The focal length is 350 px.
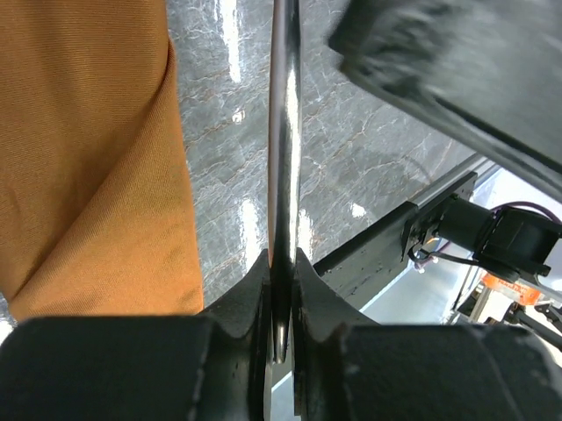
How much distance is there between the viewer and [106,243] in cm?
14.9

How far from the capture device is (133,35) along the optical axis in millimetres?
122

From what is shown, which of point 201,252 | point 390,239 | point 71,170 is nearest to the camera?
point 71,170

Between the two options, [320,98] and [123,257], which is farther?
[320,98]

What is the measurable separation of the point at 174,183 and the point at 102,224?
0.035 m

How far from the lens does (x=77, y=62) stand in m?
0.116

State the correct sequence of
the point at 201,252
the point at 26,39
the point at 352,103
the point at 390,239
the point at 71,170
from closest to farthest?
the point at 26,39 → the point at 71,170 → the point at 201,252 → the point at 352,103 → the point at 390,239

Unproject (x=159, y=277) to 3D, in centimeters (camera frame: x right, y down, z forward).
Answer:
(-6.6, 3.4, 17.9)

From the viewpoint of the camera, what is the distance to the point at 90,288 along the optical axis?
0.154 meters

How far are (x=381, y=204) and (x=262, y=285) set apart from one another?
290 millimetres

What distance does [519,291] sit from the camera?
39.82 inches

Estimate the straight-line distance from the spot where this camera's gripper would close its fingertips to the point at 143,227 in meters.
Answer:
0.066

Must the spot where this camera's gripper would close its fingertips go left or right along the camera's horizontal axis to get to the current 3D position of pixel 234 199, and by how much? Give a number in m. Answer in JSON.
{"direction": "left", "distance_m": 0.031}

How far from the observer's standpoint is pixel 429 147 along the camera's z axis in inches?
15.33

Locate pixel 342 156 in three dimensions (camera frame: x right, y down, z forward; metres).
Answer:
(0.046, -0.045, 0.278)

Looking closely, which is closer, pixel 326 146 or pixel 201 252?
pixel 201 252

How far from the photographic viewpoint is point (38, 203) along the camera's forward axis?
0.128 metres

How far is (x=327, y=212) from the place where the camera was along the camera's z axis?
29.7 centimetres

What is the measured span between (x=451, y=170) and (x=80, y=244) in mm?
463

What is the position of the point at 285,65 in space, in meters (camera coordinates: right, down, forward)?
(0.000, -0.037, 0.086)

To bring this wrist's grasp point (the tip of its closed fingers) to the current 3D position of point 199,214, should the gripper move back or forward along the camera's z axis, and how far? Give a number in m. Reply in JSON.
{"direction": "forward", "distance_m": 0.052}

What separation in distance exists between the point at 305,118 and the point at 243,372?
0.198 meters

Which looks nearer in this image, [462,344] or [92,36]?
[462,344]

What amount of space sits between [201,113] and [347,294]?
28.8 centimetres

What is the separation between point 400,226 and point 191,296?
303mm

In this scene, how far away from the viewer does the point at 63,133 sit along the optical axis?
0.123 meters

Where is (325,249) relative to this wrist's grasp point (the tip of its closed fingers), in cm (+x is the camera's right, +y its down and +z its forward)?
(3.8, 1.7, 17.3)
